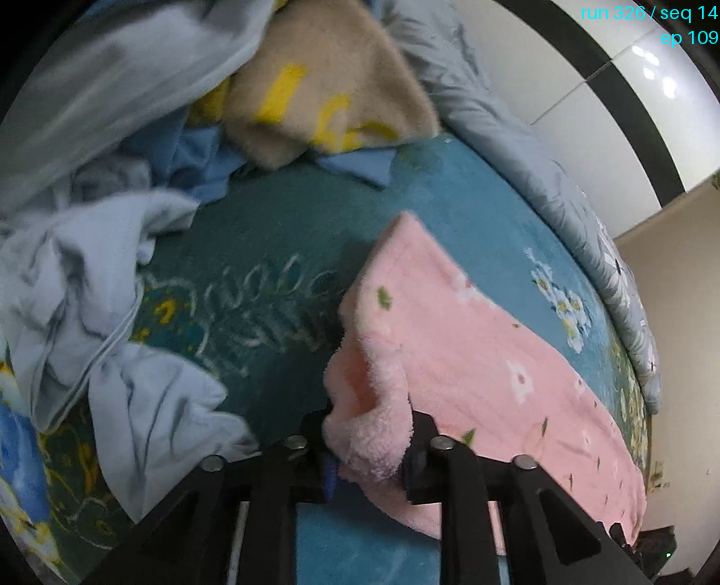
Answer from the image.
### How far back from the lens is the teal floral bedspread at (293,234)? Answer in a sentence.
The depth is 173 mm.

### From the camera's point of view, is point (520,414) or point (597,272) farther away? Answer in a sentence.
Point (597,272) is deeper.

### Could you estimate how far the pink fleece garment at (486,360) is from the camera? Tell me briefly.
175 mm, roughly.

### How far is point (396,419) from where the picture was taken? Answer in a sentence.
It's 78 mm away.

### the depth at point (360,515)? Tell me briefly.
Depth: 125 mm.

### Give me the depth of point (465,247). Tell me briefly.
Estimated at 267 mm.

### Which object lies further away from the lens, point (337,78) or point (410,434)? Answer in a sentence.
Point (337,78) lies farther out.

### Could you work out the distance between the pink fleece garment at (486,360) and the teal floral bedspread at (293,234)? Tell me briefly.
Around 155 mm.

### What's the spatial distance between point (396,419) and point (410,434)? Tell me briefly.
Roughly 8 mm in a straight line.

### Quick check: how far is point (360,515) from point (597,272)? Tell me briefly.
Close to 692 mm.

